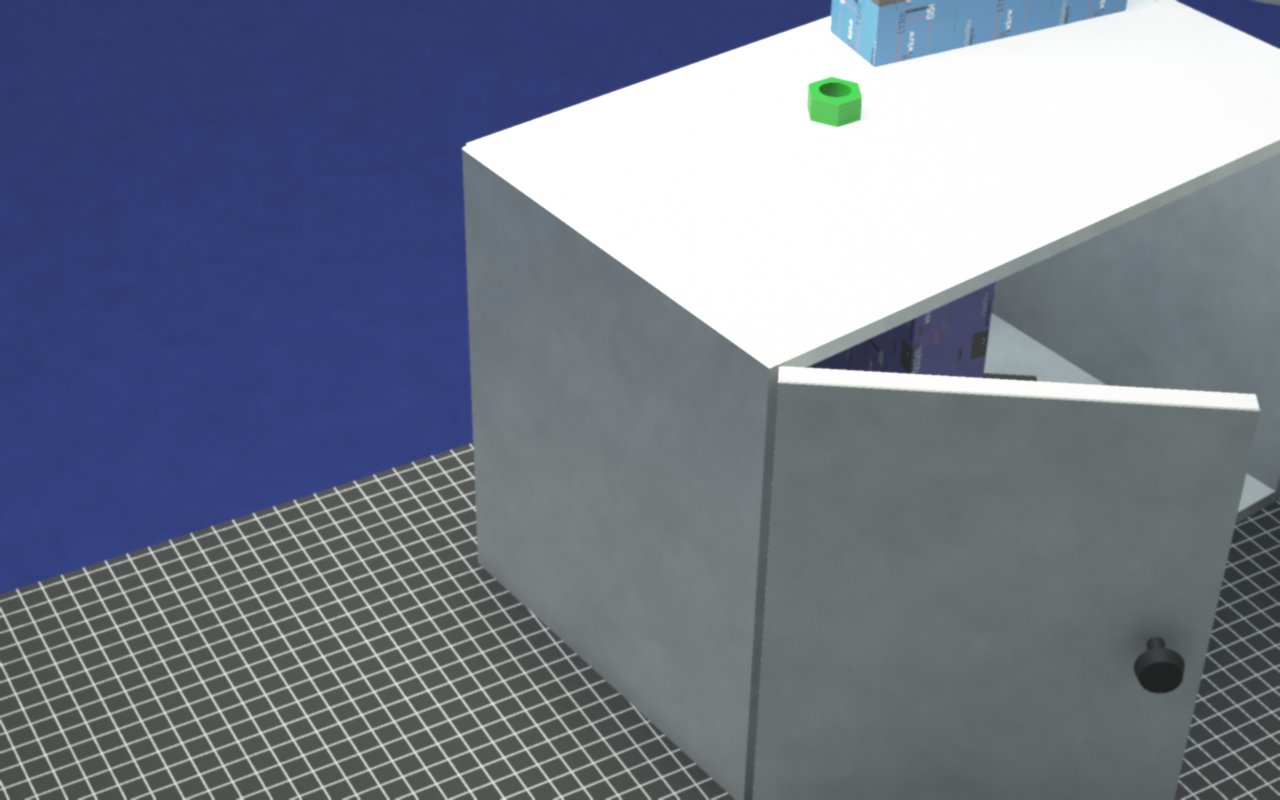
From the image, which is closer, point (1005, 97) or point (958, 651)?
point (958, 651)

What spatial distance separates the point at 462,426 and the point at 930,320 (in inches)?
74.79

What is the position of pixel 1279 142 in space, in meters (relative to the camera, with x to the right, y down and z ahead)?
(0.397, -0.160, 1.373)

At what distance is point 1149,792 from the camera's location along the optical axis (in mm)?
1306

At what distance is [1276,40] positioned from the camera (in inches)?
166.89

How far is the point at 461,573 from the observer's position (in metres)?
1.531

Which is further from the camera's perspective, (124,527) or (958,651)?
(124,527)

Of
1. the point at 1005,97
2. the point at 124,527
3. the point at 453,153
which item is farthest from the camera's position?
the point at 453,153

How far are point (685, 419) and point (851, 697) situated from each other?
191 mm

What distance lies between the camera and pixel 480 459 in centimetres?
147.9

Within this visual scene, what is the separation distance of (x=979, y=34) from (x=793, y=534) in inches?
16.83

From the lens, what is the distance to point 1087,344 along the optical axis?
67.17 inches

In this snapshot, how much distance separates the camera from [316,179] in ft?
12.347

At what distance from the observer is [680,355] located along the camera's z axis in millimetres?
1230

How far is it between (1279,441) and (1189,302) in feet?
0.388

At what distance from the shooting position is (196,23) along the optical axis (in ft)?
13.885

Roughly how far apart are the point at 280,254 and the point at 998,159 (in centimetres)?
236.4

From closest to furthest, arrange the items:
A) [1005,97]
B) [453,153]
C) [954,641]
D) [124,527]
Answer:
[954,641]
[1005,97]
[124,527]
[453,153]

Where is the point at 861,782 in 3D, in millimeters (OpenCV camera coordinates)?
(132, 228, 1321)

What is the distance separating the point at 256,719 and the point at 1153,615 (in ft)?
1.862

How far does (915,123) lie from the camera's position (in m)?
1.381

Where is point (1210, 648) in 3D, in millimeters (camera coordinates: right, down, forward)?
(382, 166, 1479)

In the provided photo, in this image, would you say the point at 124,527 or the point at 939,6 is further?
the point at 124,527
